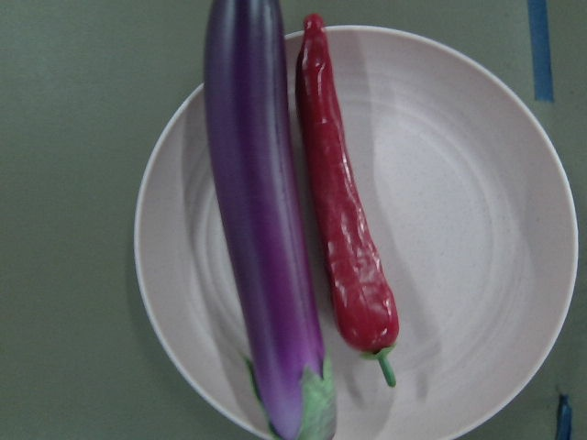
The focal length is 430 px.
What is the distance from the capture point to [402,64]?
23.2 centimetres

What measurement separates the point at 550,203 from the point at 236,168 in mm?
162

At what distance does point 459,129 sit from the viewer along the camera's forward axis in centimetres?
23.6

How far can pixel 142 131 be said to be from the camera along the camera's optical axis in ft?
0.869

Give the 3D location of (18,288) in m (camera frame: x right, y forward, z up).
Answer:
(-0.175, 0.271, -0.042)

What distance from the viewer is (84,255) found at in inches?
10.52

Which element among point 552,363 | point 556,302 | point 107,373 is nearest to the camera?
point 556,302

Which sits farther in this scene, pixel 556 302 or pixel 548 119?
pixel 548 119

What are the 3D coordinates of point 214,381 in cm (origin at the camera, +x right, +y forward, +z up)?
(-4.3, 23.0, -8.6)

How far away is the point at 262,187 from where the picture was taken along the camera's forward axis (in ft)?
0.664

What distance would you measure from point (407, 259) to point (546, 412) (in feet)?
0.375

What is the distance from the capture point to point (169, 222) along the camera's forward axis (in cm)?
23.8

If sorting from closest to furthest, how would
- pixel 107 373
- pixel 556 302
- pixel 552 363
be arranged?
1. pixel 556 302
2. pixel 552 363
3. pixel 107 373

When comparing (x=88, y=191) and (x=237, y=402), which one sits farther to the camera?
(x=88, y=191)

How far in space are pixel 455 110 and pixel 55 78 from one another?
246 millimetres

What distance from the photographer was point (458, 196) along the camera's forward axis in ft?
0.784

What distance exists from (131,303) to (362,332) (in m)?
0.145

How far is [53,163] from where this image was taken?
27.1cm

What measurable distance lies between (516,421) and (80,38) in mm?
349

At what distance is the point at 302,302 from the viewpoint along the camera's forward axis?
8.09 inches

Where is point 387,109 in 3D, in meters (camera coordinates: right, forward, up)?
(0.053, 0.243, 0.064)

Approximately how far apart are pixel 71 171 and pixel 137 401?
149mm

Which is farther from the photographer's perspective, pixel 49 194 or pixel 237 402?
pixel 49 194
